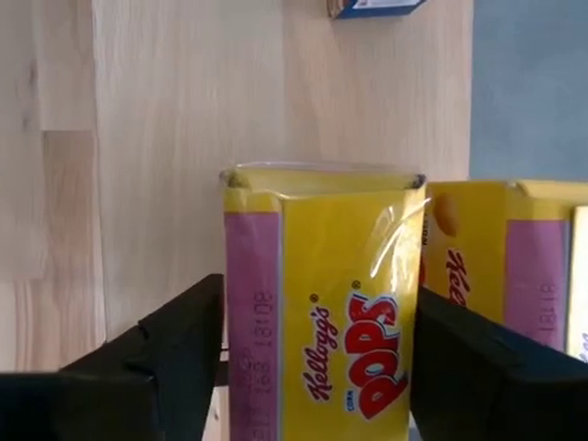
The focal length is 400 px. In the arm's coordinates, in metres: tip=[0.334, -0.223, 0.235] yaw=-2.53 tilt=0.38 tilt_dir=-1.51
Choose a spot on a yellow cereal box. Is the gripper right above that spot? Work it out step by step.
Yellow cereal box: pixel (325, 222)
Where the gripper would land: (307, 288)
Error right in the picture: about -0.007 m, after correcting for the viewing angle (in raw pixels, the point is right of the landing spot)
Error up in the picture: about 0.020 m
Picture right, in the arm's axes = (cos(yaw), sin(yaw)) = (cos(-2.53), sin(-2.53)) = (-0.819, -0.574)
Picture up, in the arm's axes = (-sin(yaw), cos(yaw)) = (0.574, -0.819)
Move = error right * picture right + error up * picture up = -0.007 * (-0.819, -0.574) + 0.020 * (0.574, -0.819) = (0.017, -0.012) m
Goal = tip + move = (0.334, -0.223) + (0.017, -0.012) = (0.351, -0.235) m
Length of the move = sqrt(0.017^2 + (-0.012)^2) = 0.021 m
Lined up (within 0.02 m)? 0.021 >= 0.02, so no
